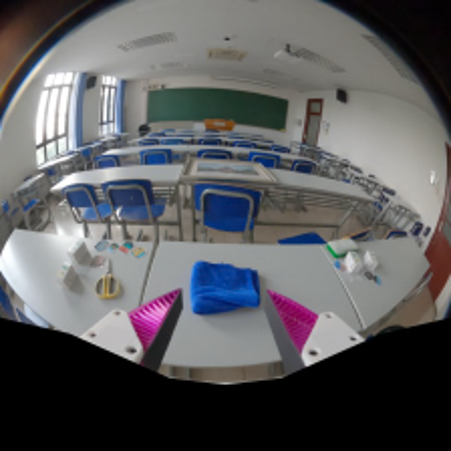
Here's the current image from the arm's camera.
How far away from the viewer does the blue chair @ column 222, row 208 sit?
Around 104.0 cm.
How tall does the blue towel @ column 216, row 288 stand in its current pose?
Around 4.9 cm.
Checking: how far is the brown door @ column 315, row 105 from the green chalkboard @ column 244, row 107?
Around 270.4 cm.
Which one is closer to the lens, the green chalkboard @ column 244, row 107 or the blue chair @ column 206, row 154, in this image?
The blue chair.
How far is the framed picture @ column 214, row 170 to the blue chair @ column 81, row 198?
Around 103.2 cm.
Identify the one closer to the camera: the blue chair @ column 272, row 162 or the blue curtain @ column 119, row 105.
The blue chair.
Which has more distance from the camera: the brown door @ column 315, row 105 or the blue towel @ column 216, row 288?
The brown door.
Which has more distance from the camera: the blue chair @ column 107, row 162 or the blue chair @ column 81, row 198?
The blue chair @ column 107, row 162.
